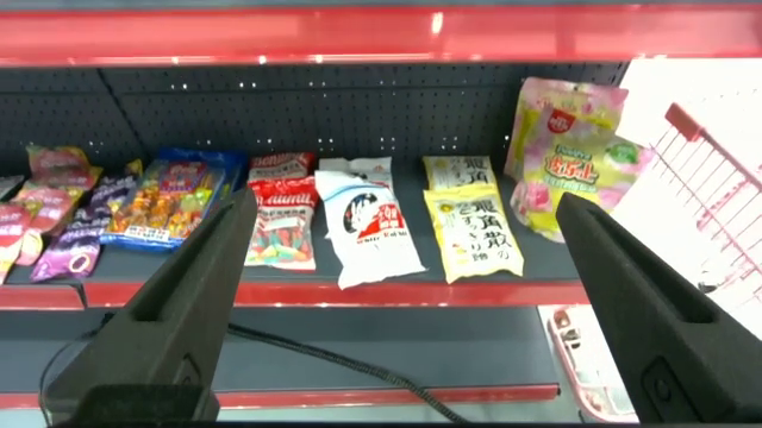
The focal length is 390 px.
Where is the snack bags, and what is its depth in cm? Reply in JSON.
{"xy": [362, 220], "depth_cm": 60.3}
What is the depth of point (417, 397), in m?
0.84
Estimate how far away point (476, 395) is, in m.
0.85
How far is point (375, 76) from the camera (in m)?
0.64
